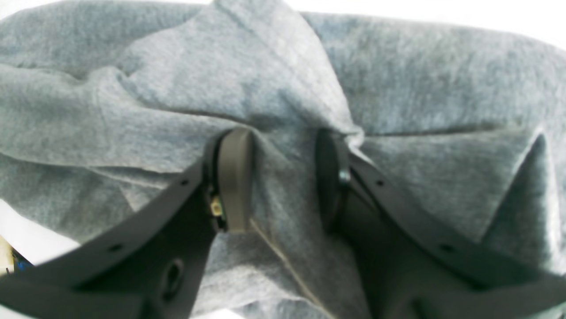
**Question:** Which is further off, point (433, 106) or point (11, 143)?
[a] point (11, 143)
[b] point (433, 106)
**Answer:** a

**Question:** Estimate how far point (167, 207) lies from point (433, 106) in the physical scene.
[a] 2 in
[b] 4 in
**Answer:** b

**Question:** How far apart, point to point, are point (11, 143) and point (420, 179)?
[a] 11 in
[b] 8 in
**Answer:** b

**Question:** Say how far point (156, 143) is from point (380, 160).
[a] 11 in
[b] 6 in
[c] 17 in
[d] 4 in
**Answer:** d

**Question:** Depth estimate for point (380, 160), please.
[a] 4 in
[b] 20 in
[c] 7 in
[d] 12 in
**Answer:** a

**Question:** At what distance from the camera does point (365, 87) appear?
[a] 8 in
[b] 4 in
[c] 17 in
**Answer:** b

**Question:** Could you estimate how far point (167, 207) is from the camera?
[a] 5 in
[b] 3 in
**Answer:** b

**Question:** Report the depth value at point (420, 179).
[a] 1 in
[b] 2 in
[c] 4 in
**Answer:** c

